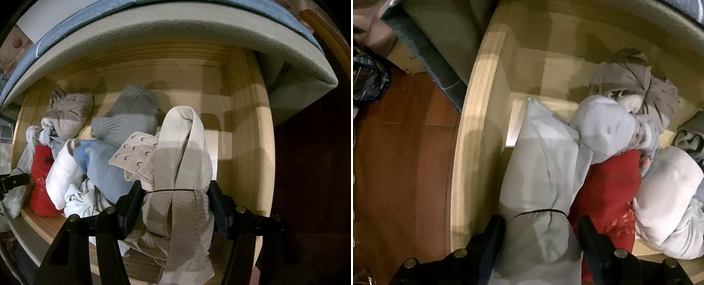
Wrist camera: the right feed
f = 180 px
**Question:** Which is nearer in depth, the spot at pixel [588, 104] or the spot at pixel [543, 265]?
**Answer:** The spot at pixel [543, 265] is nearer.

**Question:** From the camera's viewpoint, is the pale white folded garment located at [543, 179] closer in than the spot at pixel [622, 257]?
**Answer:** Nope

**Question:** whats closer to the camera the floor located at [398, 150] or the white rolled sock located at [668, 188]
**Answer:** It looks like the white rolled sock is nearer.

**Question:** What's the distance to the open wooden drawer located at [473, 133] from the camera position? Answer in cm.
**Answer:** I'd estimate 10 cm.

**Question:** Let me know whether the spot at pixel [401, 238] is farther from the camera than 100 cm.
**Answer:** Nope

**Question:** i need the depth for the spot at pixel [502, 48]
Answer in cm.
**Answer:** Roughly 11 cm from the viewpoint.

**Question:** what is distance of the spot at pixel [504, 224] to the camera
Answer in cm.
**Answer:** That's 10 cm.

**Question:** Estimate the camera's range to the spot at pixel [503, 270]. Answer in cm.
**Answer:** Its depth is about 8 cm.

